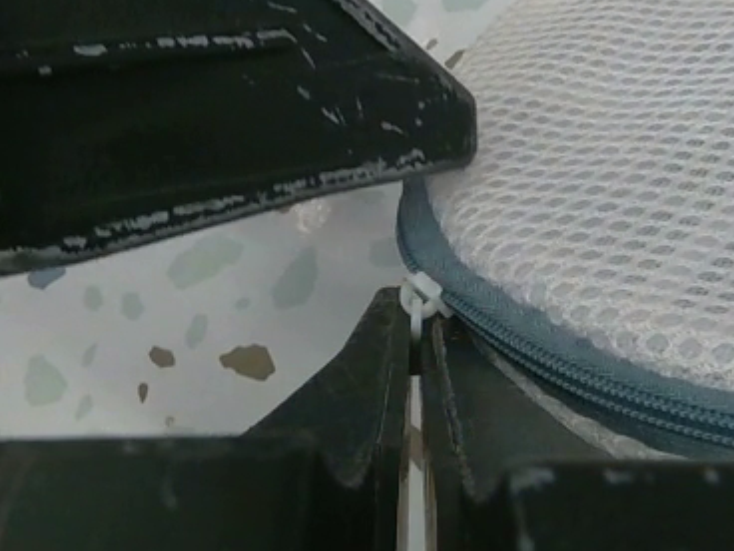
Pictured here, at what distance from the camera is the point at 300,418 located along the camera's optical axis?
0.089 meters

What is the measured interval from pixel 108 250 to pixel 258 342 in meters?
0.158

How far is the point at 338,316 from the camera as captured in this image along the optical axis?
0.816 feet

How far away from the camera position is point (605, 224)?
127 mm

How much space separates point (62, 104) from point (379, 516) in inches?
2.75

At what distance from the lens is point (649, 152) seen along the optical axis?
0.133m

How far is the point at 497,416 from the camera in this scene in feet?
0.289

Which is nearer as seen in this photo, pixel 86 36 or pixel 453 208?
pixel 86 36

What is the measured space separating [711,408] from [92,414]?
213 mm

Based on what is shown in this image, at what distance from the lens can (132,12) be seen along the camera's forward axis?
4.03 inches

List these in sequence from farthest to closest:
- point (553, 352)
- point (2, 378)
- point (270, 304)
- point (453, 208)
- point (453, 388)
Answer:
point (2, 378), point (270, 304), point (453, 208), point (553, 352), point (453, 388)

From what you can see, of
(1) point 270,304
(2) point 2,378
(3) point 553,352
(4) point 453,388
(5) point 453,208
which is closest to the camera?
(4) point 453,388

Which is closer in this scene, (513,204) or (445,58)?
(513,204)

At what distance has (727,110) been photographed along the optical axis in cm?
13.2

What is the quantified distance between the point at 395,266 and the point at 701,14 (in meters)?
0.125

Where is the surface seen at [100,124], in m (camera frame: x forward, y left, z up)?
(0.104, 0.035, 0.020)

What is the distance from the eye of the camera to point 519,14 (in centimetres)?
16.6

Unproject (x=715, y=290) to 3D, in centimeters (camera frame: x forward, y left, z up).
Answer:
(11.4, -5.2, -0.2)

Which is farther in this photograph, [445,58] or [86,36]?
[445,58]

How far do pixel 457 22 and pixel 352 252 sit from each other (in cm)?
8.8

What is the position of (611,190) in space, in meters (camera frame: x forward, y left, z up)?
(0.131, -0.042, 0.014)

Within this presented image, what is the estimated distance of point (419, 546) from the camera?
0.221 m
